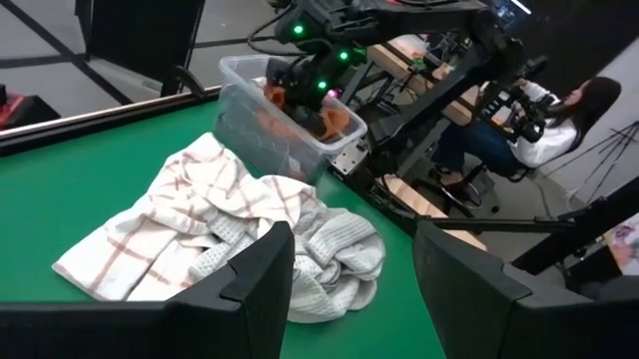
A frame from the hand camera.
Seen from the wrist camera, the towel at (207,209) is offset from the fingertips by 173 millimetres left.
The estimated depth of the towel from the camera is 451 millimetres.
